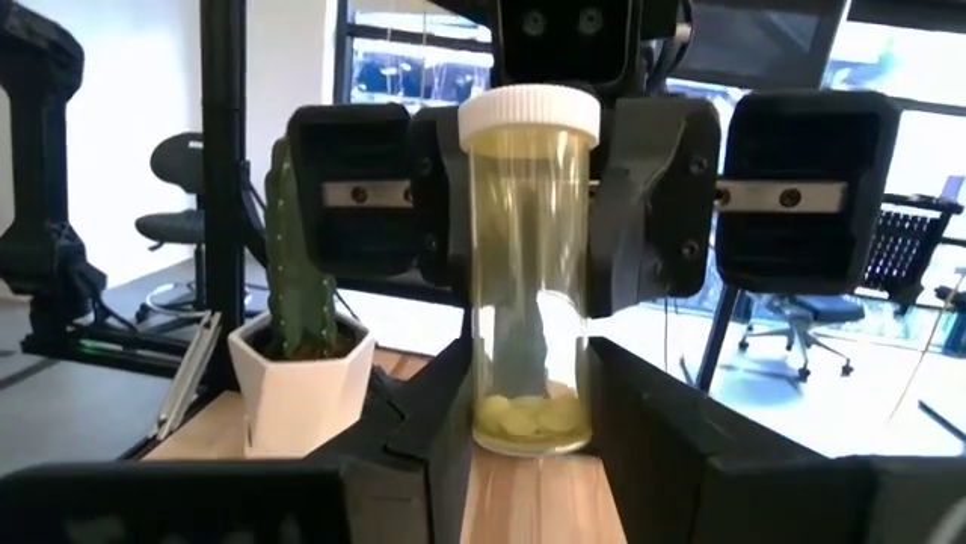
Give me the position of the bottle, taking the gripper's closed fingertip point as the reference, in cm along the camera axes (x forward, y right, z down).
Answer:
(-1.9, -0.4, -4.6)
